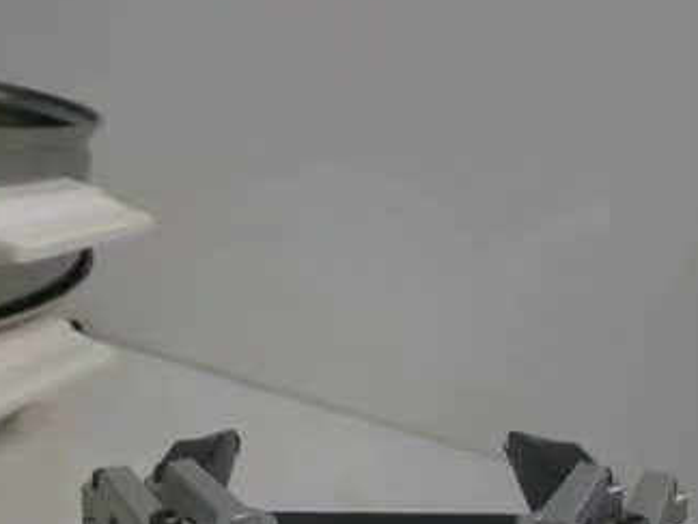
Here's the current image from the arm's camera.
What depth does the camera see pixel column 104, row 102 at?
59.9 cm
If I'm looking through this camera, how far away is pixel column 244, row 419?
54.9 cm
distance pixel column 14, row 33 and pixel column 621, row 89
49.0 cm
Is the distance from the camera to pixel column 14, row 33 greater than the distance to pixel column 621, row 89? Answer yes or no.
yes
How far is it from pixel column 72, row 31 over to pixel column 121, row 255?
19.0 cm
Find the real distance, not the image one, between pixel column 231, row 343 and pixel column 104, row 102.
22.9 cm
